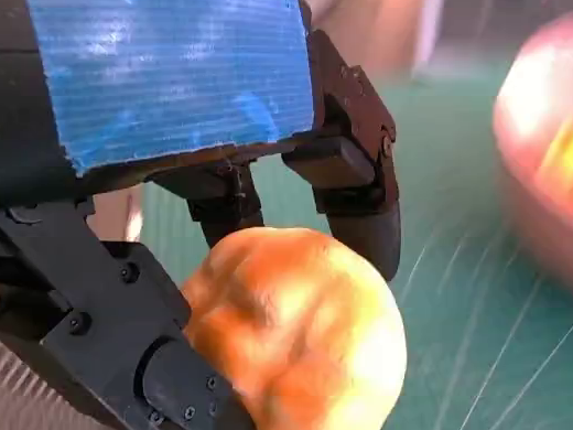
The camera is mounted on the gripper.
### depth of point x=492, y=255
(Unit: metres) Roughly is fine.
approx. 0.26 m

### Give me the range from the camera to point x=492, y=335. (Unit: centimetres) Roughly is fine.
approx. 23 cm

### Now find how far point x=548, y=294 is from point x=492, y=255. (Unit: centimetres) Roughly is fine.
approx. 4 cm

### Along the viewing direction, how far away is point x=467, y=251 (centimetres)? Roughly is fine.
approx. 26 cm

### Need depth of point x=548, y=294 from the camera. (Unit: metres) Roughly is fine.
approx. 0.24 m

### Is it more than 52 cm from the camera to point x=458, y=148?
no

